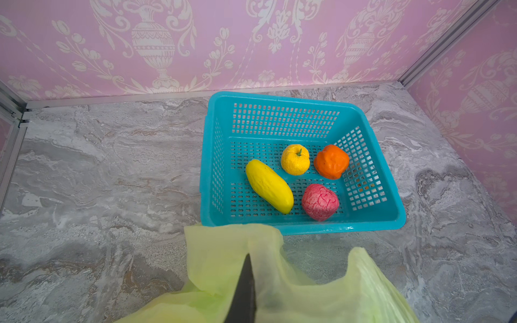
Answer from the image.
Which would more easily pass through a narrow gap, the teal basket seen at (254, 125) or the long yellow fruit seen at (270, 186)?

the long yellow fruit

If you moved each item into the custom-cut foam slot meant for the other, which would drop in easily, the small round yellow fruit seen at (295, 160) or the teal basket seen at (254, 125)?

the small round yellow fruit

